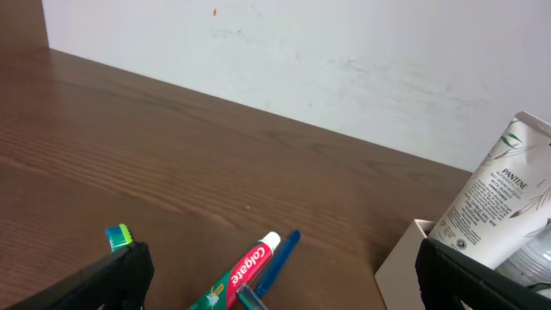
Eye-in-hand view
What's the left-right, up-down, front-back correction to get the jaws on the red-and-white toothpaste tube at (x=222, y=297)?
1.8 inches to the left, 5.4 inches down and 3.4 inches forward

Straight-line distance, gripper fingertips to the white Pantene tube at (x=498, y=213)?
7.7 inches

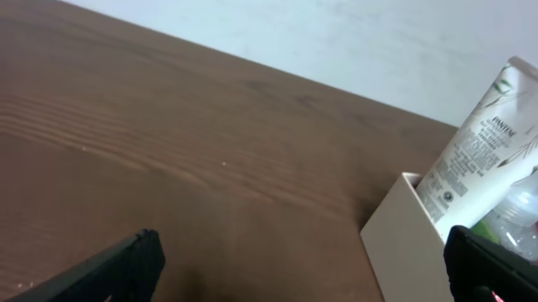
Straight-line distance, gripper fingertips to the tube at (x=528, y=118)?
7.4 inches

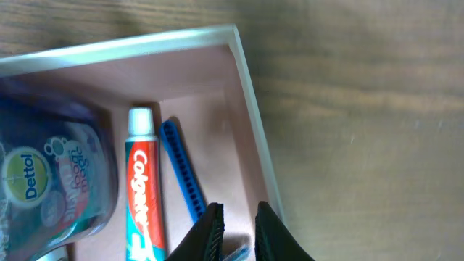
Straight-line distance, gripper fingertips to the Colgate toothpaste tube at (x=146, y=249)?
3.5 inches

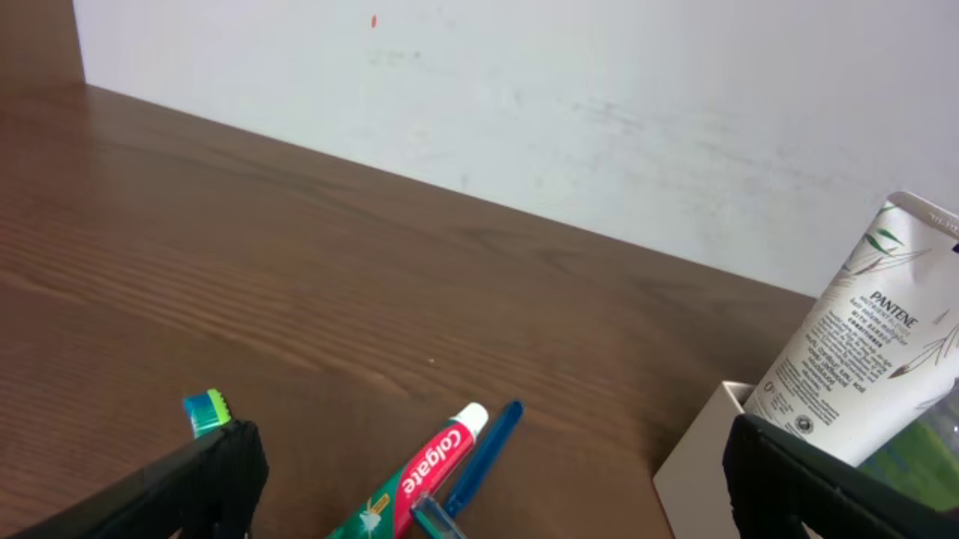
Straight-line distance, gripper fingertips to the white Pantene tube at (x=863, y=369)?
7.7 inches

